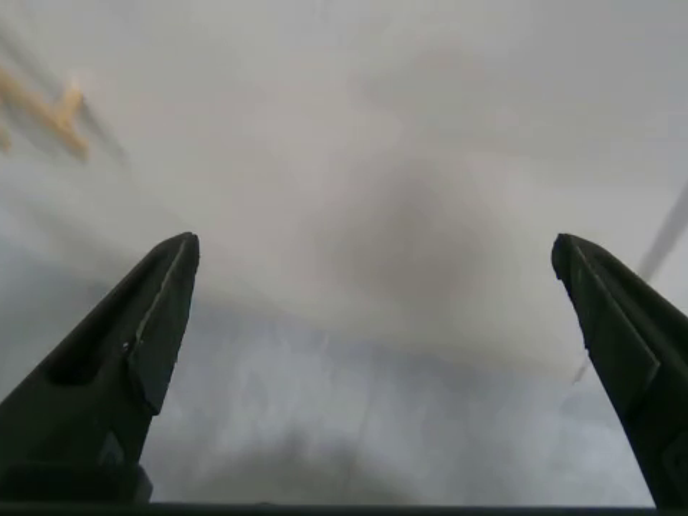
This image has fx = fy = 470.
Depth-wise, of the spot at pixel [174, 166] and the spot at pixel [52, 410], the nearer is the spot at pixel [52, 410].
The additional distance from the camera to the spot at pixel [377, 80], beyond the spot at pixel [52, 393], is 142 millimeters.
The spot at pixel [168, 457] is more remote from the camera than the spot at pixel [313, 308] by 189 millimeters.
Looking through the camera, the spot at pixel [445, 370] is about 728 millimeters away.
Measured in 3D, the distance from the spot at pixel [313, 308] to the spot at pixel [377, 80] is 426 millimeters.
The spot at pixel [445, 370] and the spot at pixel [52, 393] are 699 millimeters apart.
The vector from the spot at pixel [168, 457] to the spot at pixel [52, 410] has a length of 837 millimeters.
